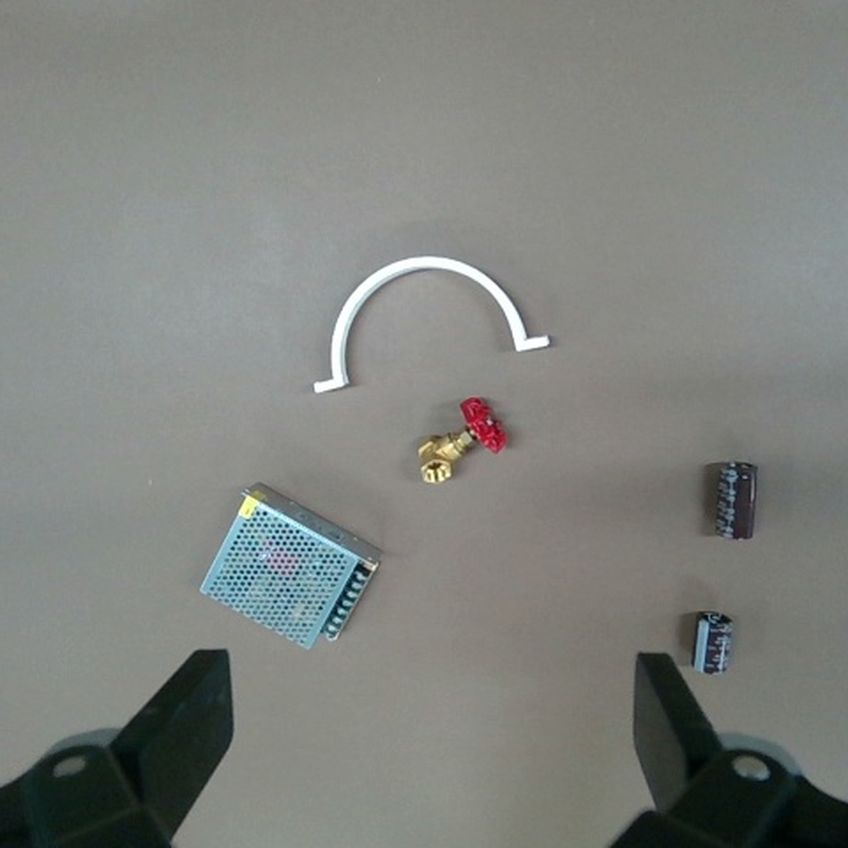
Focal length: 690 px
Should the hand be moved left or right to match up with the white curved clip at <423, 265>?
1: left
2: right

1

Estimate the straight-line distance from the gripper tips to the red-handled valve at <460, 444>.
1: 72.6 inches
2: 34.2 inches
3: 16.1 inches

3

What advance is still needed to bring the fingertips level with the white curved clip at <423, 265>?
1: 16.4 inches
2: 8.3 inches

1

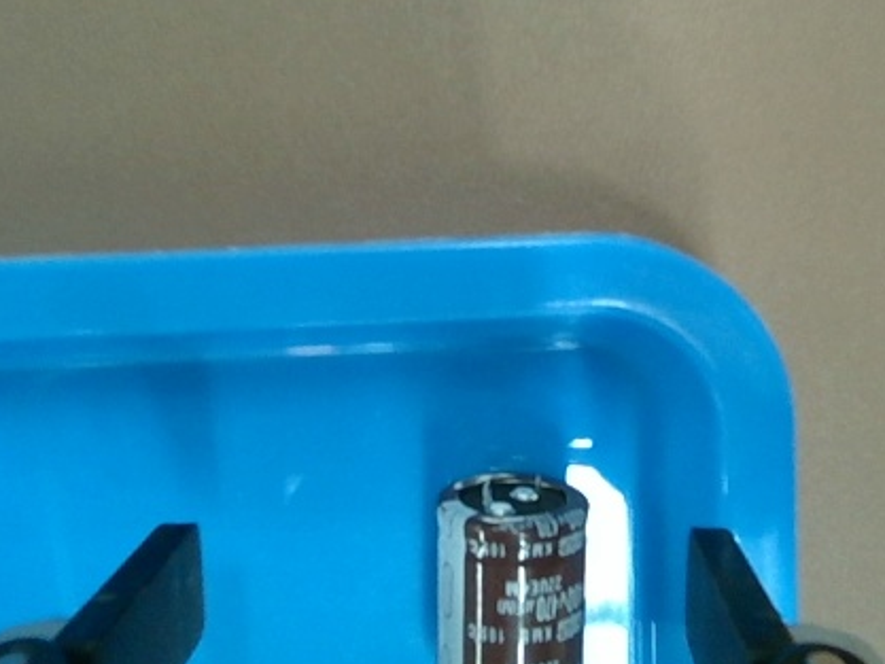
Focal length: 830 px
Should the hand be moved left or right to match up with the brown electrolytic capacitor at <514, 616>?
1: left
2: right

2

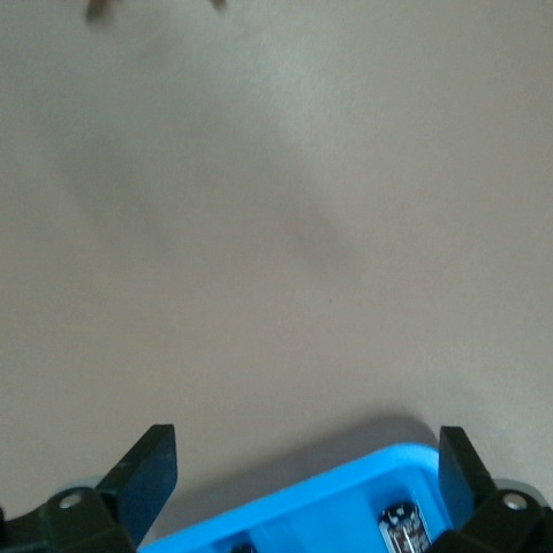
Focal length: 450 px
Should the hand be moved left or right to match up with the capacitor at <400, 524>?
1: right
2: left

1

